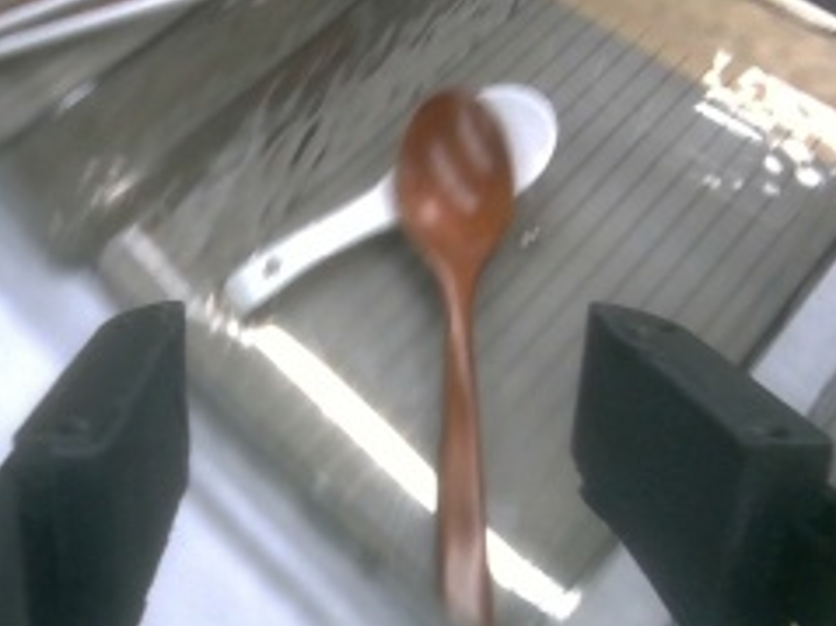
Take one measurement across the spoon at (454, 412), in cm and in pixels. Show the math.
Real span ≈ 17.4 cm
Opposite edges: (454, 92), (454, 624)
Span in pixels = 624 − 92 = 532 px
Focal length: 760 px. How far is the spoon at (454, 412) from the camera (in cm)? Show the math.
Depth = focal length × real span ÷ span in pixels = 760 × 17.4 ÷ 532 = 24.9 cm
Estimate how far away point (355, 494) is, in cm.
24.3
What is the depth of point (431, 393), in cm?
25.6
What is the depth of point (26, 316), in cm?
27.9
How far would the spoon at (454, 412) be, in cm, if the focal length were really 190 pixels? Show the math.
Depth = focal length × real span ÷ span in pixels = 190 × 17.4 ÷ 532 = 6.2 cm
